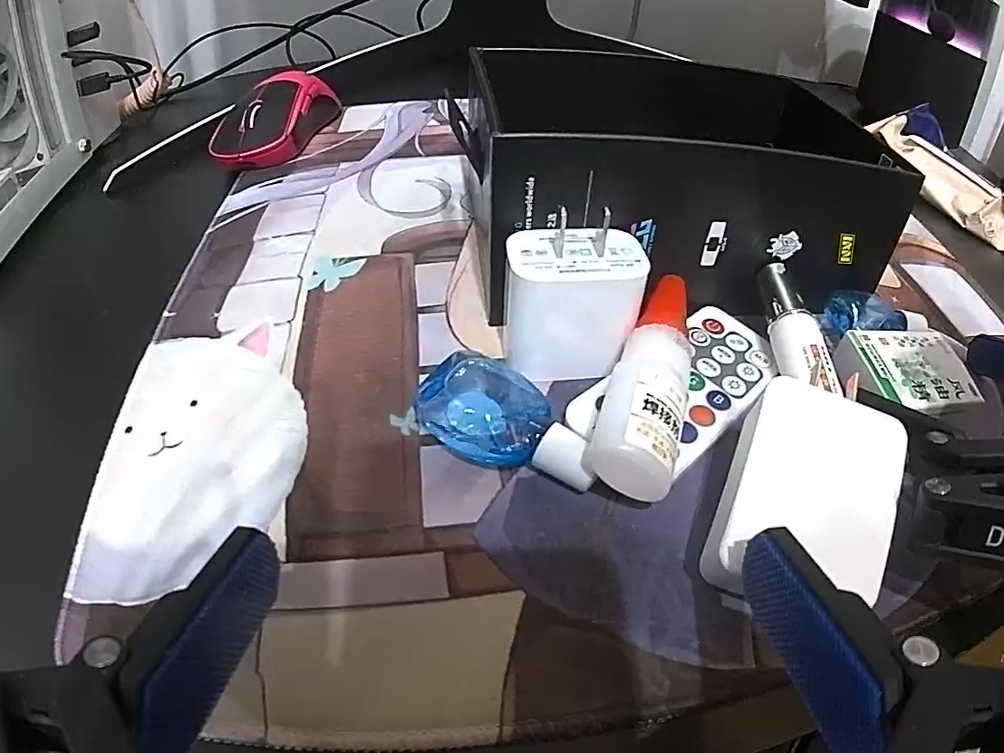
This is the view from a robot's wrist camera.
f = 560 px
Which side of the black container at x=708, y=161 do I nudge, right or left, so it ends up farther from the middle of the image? Left.
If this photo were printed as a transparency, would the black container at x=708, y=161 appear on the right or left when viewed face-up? Right.
